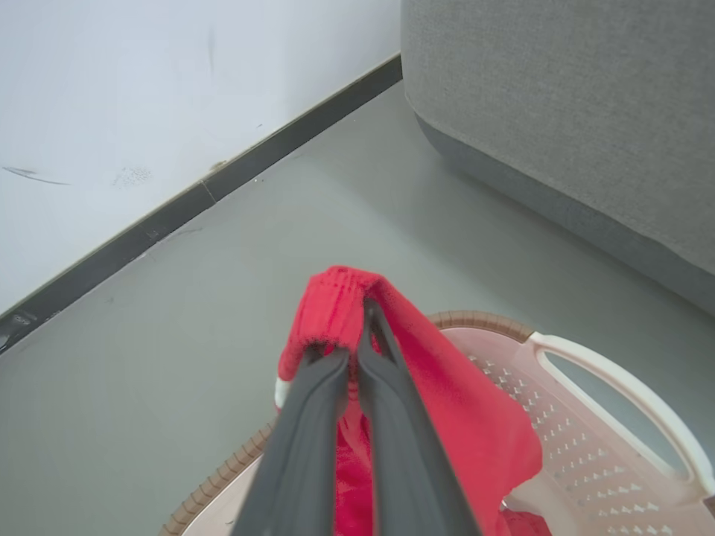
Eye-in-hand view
3D distance between the dark baseboard at x=180, y=208 and the white wall at x=70, y=112 (inches)	7.9
farther one between the white wall at x=70, y=112 and the basket at x=617, y=376	white wall
range the spot at pixel x=512, y=177 to the sofa at x=628, y=112 (inches)	5.3
